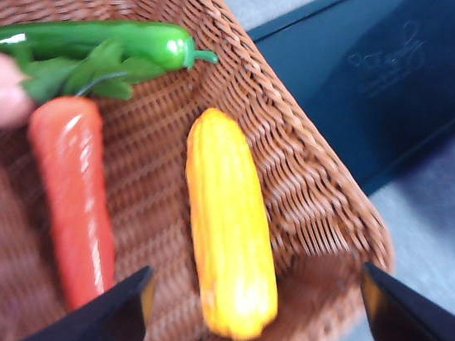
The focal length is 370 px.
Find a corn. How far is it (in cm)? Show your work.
Pixel: (230, 226)
Edge pixels: (212, 107), (245, 340)
Apparent span = sqrt((245 - 212)^2 + (340 - 107)^2) = 235 px
Actual span ≈ 14.4 cm
Depth = focal length * actual span / apparent span = 370 * 14.4 / 235 = 22.7 cm
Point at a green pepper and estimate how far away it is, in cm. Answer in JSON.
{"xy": [95, 44], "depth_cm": 23.5}
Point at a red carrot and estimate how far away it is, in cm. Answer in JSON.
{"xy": [72, 204], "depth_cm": 21.1}
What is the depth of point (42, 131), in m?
0.212
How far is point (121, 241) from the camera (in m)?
0.238
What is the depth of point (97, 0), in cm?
27.4
